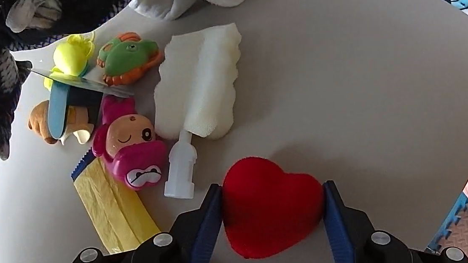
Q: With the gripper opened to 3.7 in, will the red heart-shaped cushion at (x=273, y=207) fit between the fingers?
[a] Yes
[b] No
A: a
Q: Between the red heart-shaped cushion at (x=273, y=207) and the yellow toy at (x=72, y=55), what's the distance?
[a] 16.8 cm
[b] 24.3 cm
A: b
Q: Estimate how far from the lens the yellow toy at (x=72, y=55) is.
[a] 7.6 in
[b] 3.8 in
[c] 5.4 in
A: a
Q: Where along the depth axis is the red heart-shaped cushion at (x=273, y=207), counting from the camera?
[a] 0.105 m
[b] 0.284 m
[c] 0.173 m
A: a
